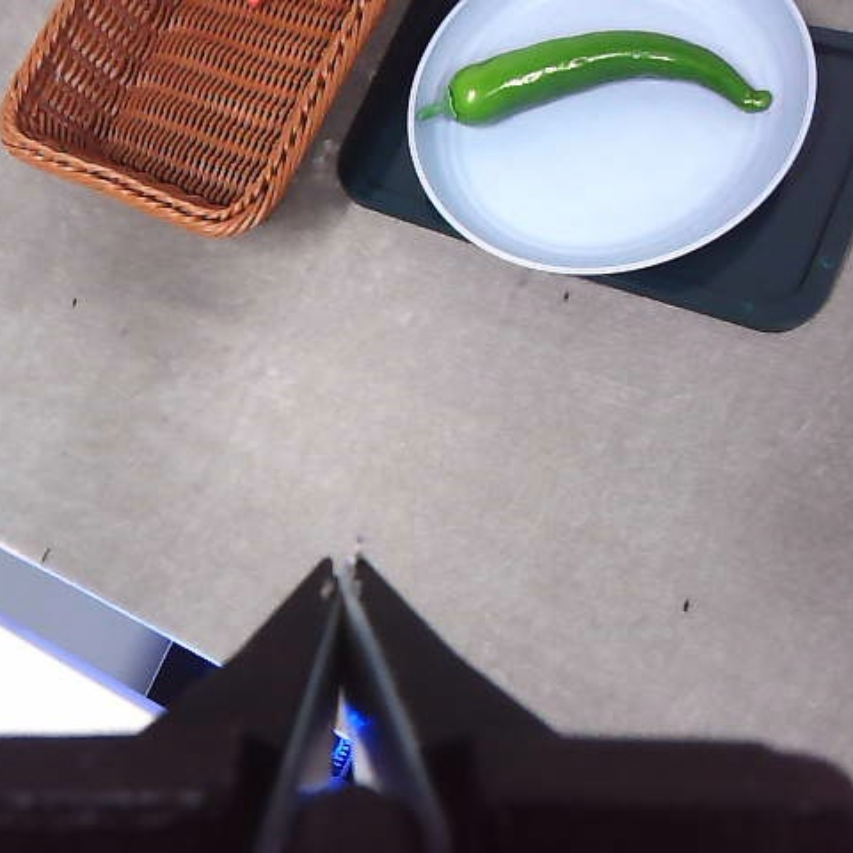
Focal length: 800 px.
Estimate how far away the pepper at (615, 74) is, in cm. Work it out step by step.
Physical span: about 14.2 cm
Opposite edges: (450, 82), (736, 69)
Apparent span = sqrt((736 - 450)^2 + (82 - 69)^2) = 286 px
Distance = focal length * physical span / apparent span = 800 * 14.2 / 286 = 39.7 cm
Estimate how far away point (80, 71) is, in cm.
49.5
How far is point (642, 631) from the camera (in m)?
0.377
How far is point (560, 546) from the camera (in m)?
0.395
